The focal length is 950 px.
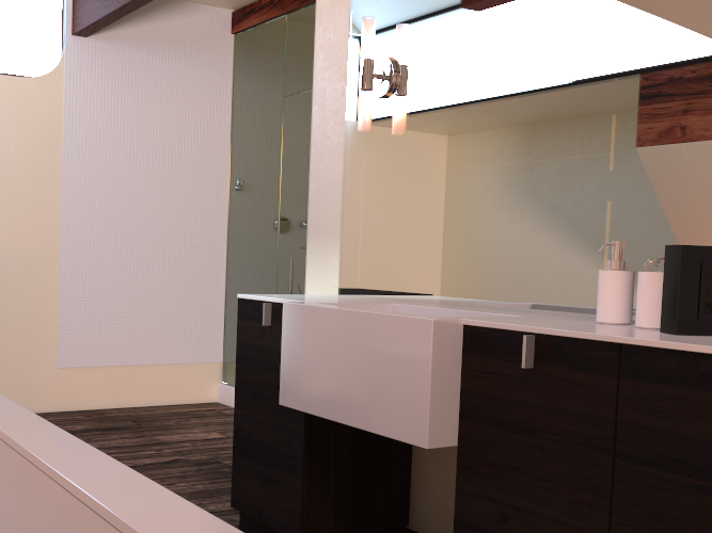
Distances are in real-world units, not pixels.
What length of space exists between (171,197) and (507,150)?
380 cm

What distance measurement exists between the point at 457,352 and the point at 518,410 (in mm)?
198

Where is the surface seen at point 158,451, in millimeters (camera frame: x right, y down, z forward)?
(-954, 895, 4530)

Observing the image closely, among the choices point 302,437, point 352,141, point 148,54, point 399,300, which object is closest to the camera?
point 302,437

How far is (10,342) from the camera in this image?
17.6ft

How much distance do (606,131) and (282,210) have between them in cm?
351

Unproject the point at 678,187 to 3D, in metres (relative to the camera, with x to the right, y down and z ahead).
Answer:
(0.66, -0.16, 1.96)

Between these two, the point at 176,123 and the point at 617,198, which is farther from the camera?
the point at 176,123

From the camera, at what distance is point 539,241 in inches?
90.0

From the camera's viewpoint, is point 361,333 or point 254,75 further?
point 254,75

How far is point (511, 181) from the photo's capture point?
238 cm

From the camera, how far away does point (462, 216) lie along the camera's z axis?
2.53 metres

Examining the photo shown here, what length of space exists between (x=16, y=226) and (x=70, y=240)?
1.04 ft

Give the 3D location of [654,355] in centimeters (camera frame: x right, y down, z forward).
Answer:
(49, 15, 155)

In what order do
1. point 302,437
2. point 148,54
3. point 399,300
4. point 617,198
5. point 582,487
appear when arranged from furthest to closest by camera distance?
point 148,54, point 399,300, point 302,437, point 617,198, point 582,487

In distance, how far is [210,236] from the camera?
19.8 ft

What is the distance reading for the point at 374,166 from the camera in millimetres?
2880

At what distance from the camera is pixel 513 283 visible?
2.35 meters

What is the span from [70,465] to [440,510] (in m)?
1.46

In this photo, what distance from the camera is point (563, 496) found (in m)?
1.72

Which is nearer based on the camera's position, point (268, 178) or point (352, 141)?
point (352, 141)

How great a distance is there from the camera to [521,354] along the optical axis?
1.81 m

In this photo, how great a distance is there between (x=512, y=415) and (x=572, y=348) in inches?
8.2
